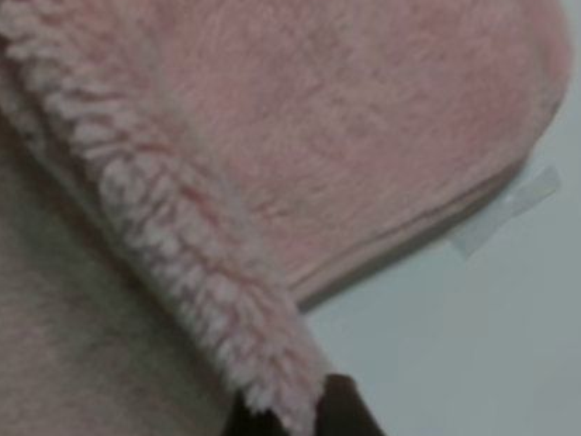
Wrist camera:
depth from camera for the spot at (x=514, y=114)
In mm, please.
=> 247mm
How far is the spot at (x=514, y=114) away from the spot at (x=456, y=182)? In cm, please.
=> 2.6cm
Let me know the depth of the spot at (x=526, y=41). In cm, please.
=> 25.0cm
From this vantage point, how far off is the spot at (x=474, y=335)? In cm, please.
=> 27.4cm
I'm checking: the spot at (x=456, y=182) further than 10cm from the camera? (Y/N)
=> Y
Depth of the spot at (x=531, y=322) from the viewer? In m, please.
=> 0.278m
